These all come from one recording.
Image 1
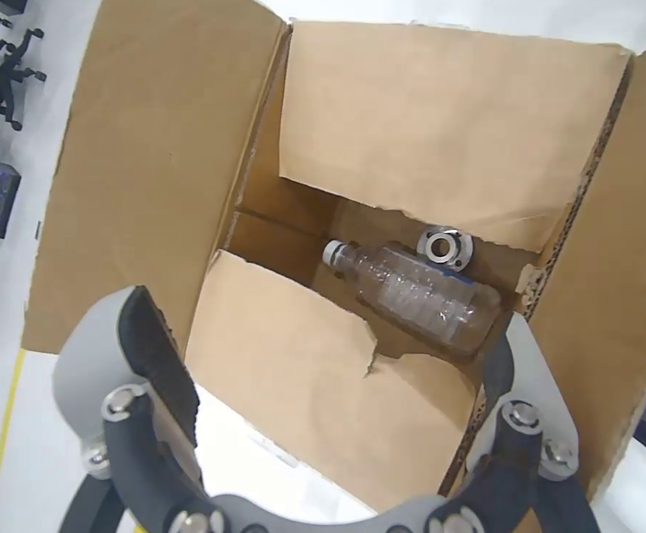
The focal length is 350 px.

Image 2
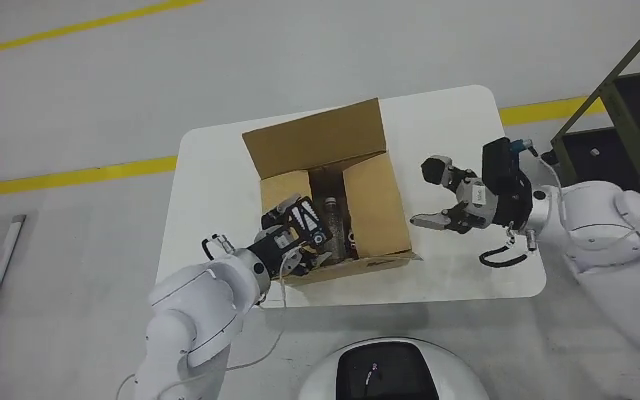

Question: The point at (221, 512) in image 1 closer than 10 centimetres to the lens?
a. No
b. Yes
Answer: b

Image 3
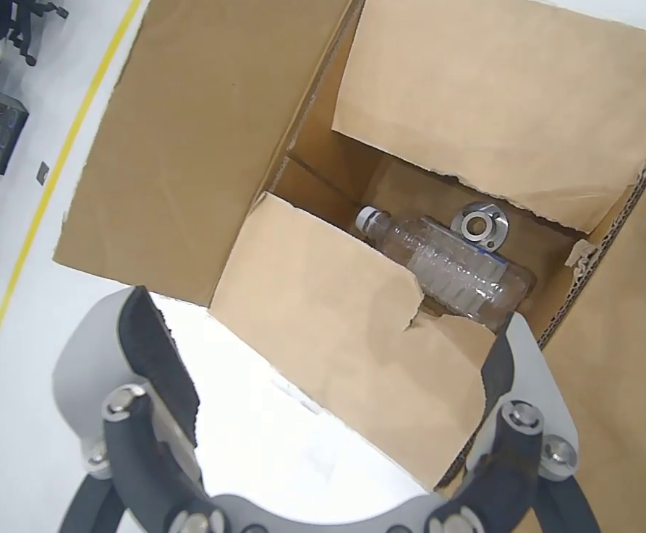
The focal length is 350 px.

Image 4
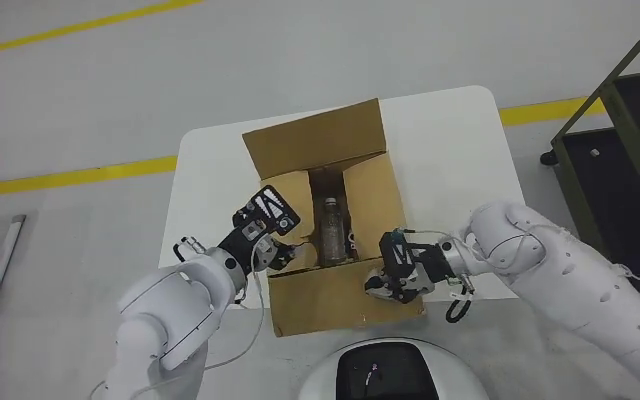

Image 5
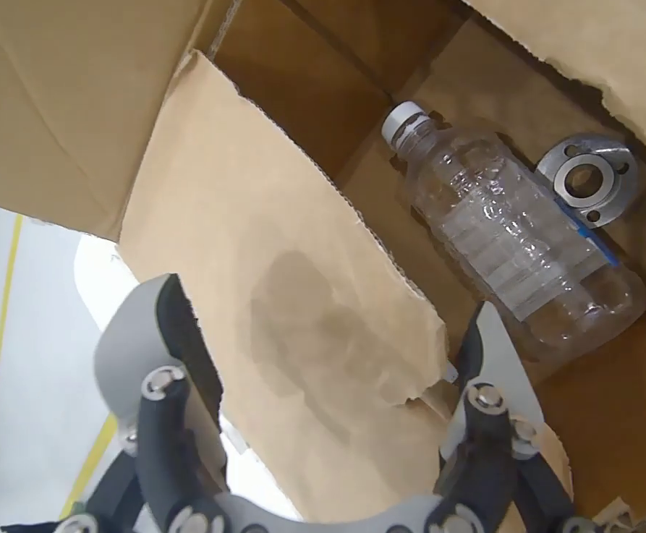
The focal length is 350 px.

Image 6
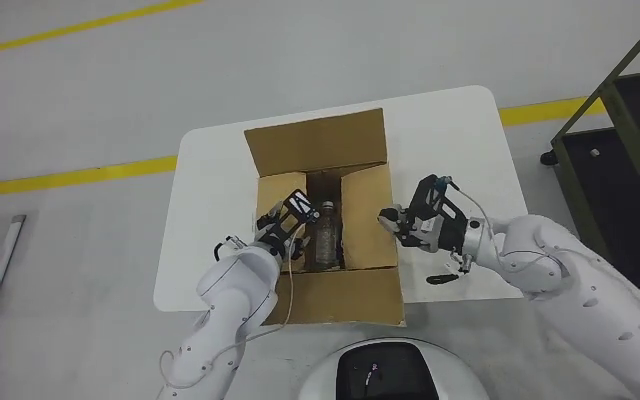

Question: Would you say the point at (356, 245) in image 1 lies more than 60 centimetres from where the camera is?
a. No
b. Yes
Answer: a

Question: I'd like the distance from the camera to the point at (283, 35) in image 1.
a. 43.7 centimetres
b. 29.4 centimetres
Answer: b

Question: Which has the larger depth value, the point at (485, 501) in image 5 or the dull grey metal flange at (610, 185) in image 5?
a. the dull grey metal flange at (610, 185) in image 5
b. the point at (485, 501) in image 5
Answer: a

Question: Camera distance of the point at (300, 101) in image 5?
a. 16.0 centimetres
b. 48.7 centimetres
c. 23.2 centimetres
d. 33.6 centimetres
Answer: c

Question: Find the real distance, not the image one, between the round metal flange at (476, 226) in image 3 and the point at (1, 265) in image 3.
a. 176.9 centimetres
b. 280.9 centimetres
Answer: b

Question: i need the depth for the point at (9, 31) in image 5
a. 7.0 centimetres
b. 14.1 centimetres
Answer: b

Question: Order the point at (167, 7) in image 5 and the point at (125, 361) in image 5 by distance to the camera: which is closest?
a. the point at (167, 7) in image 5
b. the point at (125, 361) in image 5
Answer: b

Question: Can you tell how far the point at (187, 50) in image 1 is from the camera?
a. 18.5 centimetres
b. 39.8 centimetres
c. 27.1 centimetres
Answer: c

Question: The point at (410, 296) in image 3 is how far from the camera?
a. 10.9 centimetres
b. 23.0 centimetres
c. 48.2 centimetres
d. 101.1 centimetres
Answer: b

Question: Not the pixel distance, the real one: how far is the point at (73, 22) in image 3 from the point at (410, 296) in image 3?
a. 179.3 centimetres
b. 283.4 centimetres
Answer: b

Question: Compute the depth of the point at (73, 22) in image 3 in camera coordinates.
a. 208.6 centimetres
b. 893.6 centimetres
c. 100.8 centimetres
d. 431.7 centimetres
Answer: a

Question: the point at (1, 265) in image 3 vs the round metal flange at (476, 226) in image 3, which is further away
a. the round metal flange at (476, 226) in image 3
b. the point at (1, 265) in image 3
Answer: b

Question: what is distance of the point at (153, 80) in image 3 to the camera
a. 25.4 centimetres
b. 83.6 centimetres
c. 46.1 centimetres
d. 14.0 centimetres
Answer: a

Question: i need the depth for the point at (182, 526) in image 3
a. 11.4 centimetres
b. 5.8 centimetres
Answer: b

